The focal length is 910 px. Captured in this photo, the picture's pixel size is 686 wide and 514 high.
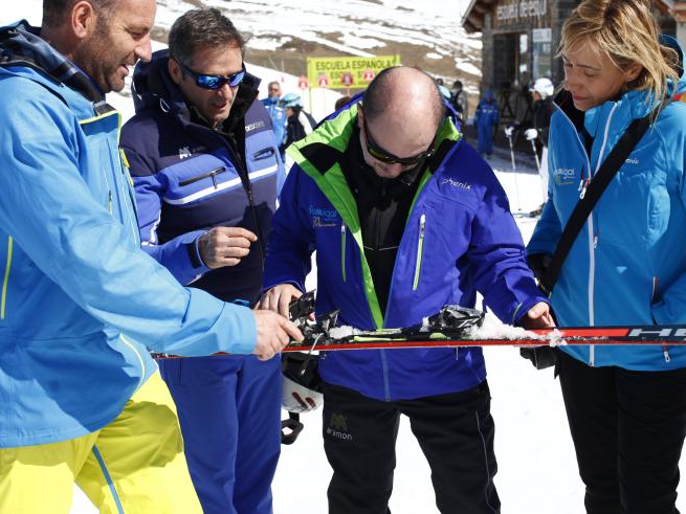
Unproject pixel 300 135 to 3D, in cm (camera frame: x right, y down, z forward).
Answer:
(-87, -246, 1839)

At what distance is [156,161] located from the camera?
3.10 m

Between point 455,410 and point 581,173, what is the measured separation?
85 centimetres

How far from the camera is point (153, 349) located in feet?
7.42

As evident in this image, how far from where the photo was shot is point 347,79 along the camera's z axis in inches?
1059

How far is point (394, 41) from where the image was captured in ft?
223

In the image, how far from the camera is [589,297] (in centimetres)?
285

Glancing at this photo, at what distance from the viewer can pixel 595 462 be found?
2.98 metres

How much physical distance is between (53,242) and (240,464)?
1.72 m

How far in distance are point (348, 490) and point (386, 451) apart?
0.58 feet

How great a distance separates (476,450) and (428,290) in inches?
20.6

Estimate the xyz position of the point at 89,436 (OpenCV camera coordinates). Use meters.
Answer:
(-0.64, 0.45, 2.30)

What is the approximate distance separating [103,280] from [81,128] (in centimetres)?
37

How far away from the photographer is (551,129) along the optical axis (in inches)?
118

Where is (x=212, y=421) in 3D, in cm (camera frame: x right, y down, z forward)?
(-46, 58, 323)

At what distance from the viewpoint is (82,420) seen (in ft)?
7.25

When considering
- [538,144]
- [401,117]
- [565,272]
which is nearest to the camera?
[401,117]

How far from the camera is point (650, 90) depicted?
2645 millimetres

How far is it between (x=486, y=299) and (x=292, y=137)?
627 inches

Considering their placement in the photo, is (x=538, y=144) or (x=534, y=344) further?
(x=538, y=144)

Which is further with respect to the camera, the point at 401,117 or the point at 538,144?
the point at 538,144

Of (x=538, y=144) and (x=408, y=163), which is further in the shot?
(x=538, y=144)

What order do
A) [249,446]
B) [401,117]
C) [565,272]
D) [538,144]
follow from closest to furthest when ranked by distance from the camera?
[401,117] → [565,272] → [249,446] → [538,144]
